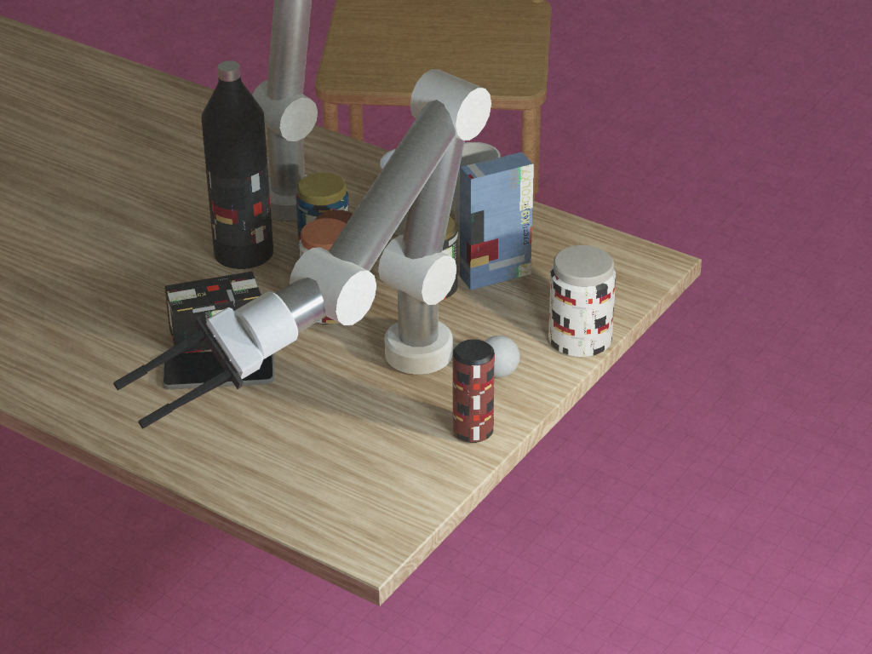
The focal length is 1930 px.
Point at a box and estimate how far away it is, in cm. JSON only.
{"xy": [496, 220], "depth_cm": 271.4}
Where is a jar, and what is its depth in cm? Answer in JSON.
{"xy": [582, 301], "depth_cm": 257.5}
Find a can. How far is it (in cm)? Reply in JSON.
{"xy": [473, 390], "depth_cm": 243.9}
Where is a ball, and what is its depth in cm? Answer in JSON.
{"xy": [504, 355], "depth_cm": 256.8}
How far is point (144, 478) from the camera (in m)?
2.447
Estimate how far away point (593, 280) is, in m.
2.561
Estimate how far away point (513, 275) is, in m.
2.785
